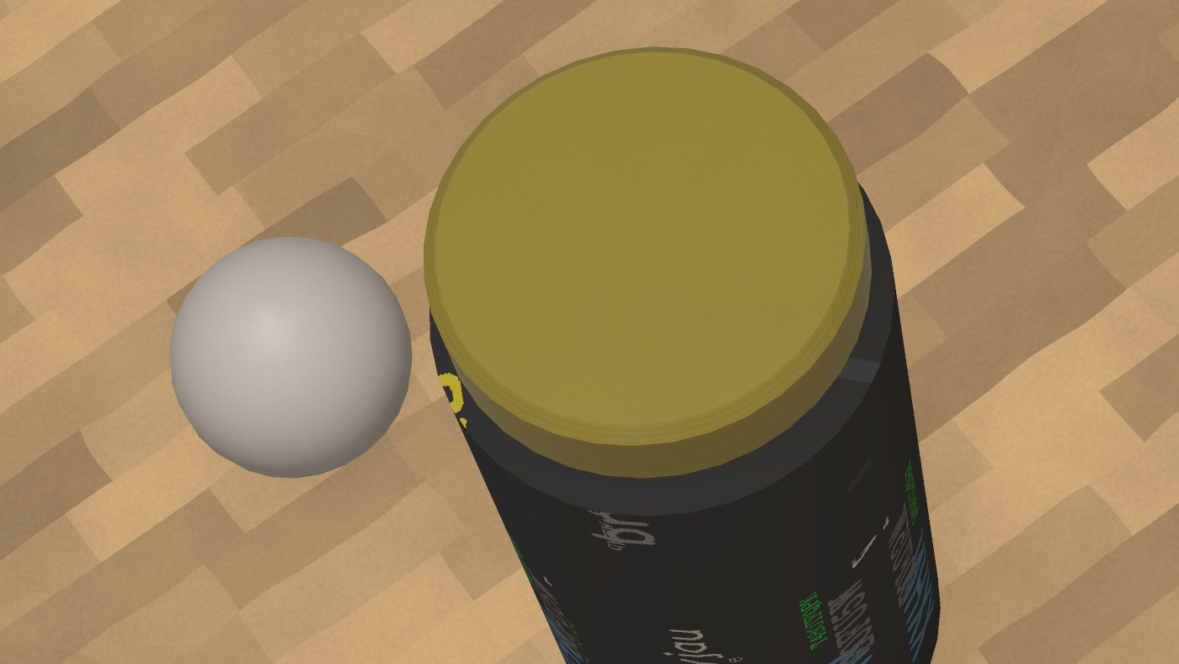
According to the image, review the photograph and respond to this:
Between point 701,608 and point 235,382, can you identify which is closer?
point 701,608

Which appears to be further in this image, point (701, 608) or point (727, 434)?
point (701, 608)

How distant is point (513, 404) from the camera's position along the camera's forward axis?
17.53 inches

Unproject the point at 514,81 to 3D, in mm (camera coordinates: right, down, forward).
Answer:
(-14, -48, 639)

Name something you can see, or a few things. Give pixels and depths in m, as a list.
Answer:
- jar [685, 368]: 0.443 m

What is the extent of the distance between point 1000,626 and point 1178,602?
3.0cm

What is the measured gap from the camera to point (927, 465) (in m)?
0.593

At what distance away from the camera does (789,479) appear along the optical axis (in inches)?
18.01

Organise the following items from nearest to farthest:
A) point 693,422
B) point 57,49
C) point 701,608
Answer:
point 693,422, point 701,608, point 57,49

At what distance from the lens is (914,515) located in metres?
0.518

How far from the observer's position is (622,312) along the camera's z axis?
1.468 feet

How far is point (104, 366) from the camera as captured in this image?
2.051 feet

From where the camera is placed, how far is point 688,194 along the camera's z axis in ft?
1.488

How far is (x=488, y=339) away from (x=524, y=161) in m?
0.027

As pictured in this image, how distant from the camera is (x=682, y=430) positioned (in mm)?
440

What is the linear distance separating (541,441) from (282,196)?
0.197 metres

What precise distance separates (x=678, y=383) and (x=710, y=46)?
0.203m

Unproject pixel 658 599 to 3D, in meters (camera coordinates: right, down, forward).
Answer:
(0.010, 0.039, 0.485)
